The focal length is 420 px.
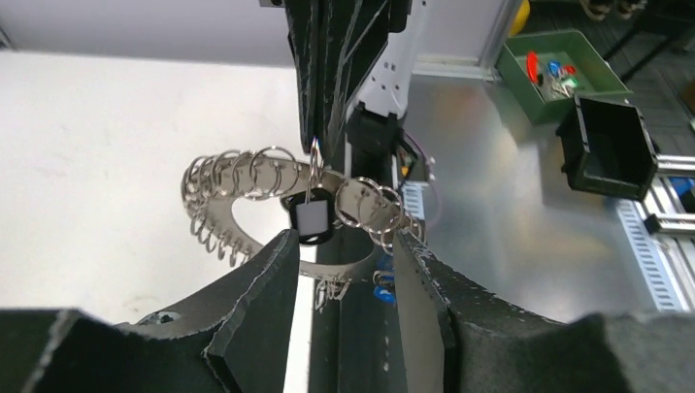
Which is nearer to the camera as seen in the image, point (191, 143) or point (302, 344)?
point (302, 344)

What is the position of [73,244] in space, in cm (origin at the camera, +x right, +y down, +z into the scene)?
(-38.6, 6.7, 59.4)

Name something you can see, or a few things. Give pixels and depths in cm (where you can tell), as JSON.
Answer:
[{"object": "blue-tagged key", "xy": [381, 291]}, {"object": "black tag", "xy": [309, 218], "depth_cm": 19.0}]

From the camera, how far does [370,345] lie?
0.543 metres

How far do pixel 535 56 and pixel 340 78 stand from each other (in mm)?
794

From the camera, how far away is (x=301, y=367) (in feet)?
1.717

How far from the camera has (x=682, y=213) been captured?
0.688 metres

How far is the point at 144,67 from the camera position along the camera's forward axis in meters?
0.805

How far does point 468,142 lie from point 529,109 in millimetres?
153

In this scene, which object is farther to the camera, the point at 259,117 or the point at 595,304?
the point at 259,117

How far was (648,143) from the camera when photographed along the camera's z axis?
2.239 ft

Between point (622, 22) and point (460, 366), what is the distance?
2882 millimetres

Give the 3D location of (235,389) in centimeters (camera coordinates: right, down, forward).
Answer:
(-1.8, 3.1, 6.9)

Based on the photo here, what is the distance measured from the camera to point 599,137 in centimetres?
76.7

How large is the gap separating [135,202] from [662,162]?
892mm

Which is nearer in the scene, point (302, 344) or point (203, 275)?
point (302, 344)

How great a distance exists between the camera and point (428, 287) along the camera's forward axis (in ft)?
0.298

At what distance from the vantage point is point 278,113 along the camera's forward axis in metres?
0.761
